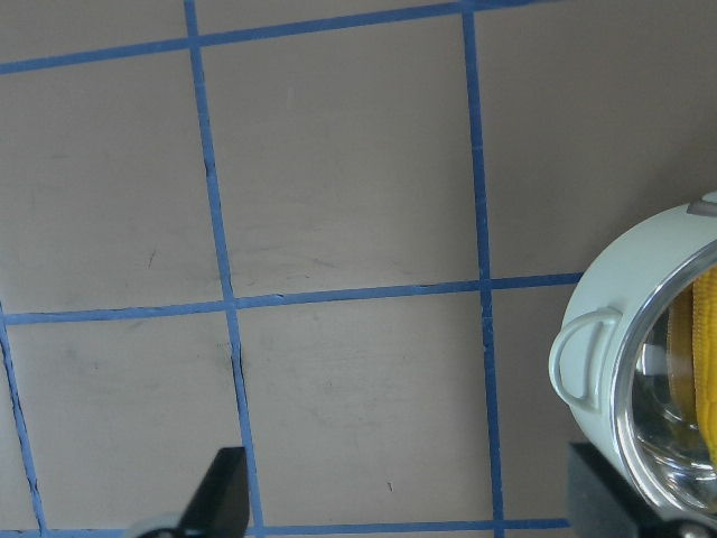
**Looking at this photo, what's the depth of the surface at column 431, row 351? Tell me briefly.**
Depth: 47.9 centimetres.

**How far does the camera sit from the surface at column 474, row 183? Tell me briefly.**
Its depth is about 45.3 centimetres.

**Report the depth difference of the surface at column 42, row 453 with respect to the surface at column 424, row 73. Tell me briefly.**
The surface at column 42, row 453 sits 9.3 centimetres further back.

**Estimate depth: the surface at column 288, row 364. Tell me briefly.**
Close to 49.4 centimetres.

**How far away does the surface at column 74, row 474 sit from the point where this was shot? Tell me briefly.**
Estimated at 53.5 centimetres.

